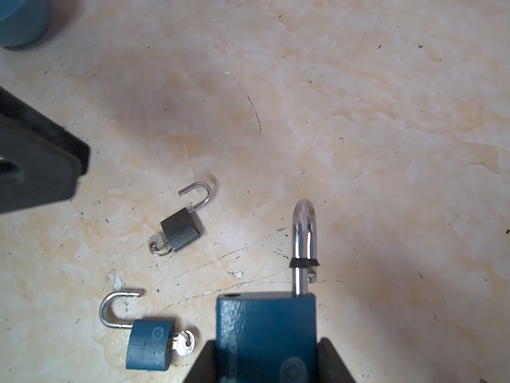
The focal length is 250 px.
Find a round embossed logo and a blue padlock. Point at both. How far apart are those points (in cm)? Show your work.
Round embossed logo: pixel (291, 371), depth ≈ 8.5 cm
Blue padlock: pixel (267, 324), depth ≈ 8.7 cm
Difference across the image ≈ 1.7 cm
Depth difference = 8.7 - 8.5 = 0.2 cm
Distance = √(difference across the image² + depth difference²) = √(1.7² + 0.2²) = 1.7 cm
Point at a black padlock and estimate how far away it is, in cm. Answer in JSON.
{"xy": [181, 232], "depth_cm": 23.8}
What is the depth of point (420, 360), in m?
0.212
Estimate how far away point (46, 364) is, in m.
0.225
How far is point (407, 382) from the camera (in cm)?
20.9
